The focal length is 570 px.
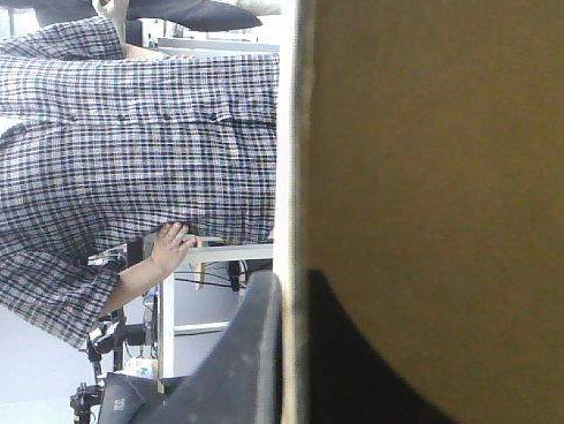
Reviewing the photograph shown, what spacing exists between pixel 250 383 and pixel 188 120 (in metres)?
0.837

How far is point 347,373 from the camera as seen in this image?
3.18 inches

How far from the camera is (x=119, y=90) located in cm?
86.1

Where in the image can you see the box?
(474, 89)

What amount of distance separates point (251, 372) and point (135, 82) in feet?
2.781

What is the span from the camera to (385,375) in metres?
0.080

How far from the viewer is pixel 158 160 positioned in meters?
0.876

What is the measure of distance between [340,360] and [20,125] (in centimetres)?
86.7

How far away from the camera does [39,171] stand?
835 millimetres

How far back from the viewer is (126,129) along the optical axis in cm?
86.4

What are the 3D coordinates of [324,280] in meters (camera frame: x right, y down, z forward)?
(0.008, 0.013, 0.112)

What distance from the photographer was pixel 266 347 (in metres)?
0.089

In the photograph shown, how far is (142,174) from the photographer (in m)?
0.871

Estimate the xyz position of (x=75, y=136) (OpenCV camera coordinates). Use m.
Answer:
(-0.308, -0.113, 0.848)
